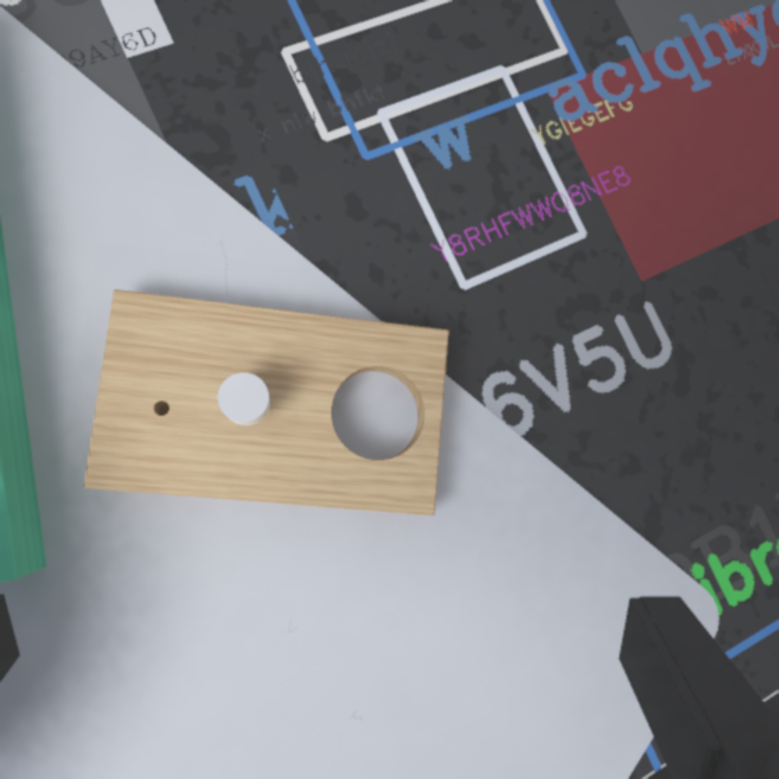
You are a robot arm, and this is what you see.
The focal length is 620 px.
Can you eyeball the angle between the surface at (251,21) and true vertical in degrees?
90 deg.
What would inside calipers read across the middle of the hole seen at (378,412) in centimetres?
3 centimeters.
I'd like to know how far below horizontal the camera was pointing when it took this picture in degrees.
79 deg.
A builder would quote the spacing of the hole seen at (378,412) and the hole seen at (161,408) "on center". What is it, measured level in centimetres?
6 centimeters.
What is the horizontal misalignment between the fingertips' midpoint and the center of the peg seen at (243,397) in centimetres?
5 centimeters.
